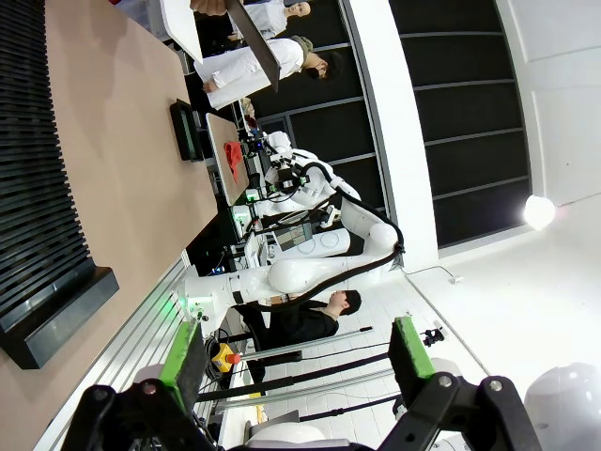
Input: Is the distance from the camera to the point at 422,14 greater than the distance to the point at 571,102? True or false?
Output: true
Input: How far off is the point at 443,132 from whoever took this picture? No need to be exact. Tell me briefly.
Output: The depth is 15 feet.
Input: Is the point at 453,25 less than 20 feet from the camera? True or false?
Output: true
